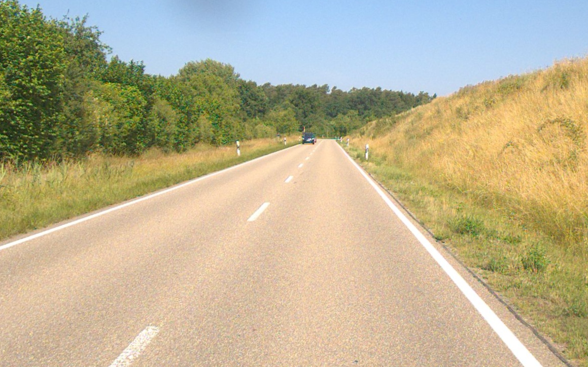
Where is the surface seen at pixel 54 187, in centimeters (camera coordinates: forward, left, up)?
(2047, 582, -8)

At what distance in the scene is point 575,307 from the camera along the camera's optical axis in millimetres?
7344

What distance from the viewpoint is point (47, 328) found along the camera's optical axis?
6567mm

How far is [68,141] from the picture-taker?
39356 mm

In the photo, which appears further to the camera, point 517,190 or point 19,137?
point 19,137

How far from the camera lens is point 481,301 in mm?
7577

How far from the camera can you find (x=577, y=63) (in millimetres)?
32684

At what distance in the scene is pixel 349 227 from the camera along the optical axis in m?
13.6

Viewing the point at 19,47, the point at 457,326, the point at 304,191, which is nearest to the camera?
the point at 457,326

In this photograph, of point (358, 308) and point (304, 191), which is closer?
point (358, 308)

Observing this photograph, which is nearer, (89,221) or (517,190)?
(89,221)

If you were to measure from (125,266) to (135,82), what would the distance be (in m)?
45.3

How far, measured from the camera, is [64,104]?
39.4 meters

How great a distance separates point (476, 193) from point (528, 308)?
13.2 meters

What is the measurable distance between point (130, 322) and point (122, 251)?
4015 millimetres

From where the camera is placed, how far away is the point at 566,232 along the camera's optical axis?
41.1ft

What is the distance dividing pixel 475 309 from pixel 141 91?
47.9 m

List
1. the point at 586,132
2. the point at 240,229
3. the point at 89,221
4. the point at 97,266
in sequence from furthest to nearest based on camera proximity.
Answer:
the point at 586,132
the point at 89,221
the point at 240,229
the point at 97,266

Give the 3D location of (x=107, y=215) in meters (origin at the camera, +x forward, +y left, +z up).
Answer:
(15.31, 3.39, -0.54)

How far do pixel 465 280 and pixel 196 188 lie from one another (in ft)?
48.3

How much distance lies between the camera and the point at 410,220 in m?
14.8

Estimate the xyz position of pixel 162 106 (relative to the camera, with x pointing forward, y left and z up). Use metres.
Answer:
(62.76, 9.92, 5.60)

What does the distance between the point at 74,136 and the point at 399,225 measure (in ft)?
95.7
